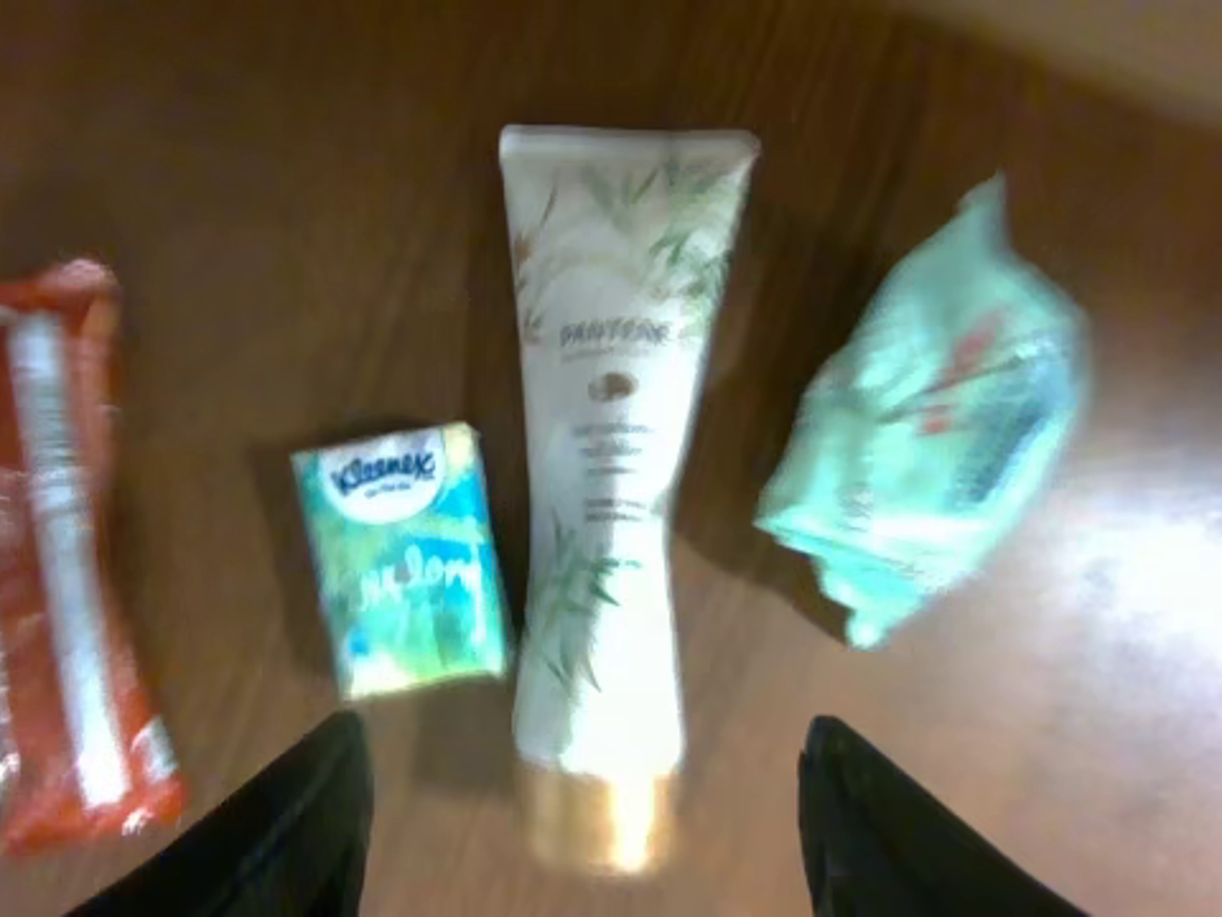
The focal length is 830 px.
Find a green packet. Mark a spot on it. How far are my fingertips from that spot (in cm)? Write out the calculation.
Where the fingertips would meet: pixel (579, 759), depth ≈ 9.5 cm
Green packet: pixel (393, 487), depth ≈ 22.1 cm
Forward = object depth - fingertip depth = 22.1 - 9.5 = 12.6 cm
Right of the fingertips ≈ -5.0 cm
Down from the fingertips ≈ -2.6 cm
Distance = √(forward² + right² + down²) = √(12.6² + (-5.0)² + (-2.6)²) = 13.8 cm
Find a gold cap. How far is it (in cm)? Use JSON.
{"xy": [596, 818], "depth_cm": 20.7}
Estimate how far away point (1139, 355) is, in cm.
25.9
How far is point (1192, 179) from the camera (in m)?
0.259
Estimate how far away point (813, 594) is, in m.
0.256
